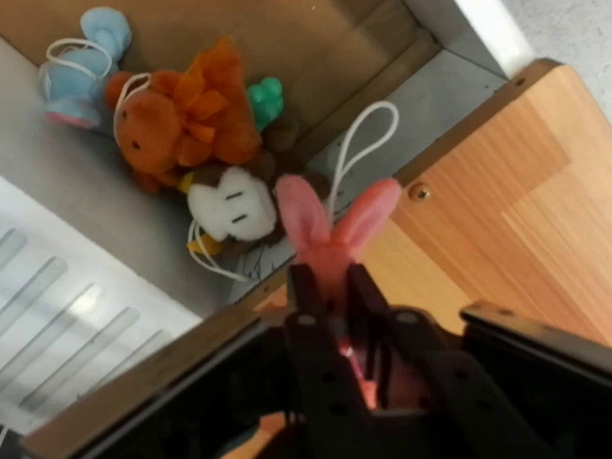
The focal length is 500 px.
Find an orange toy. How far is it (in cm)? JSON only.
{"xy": [183, 115], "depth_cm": 20.2}
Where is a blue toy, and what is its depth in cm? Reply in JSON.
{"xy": [77, 70], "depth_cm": 21.5}
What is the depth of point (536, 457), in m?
0.08
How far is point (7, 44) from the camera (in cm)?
22.1
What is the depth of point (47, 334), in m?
0.20
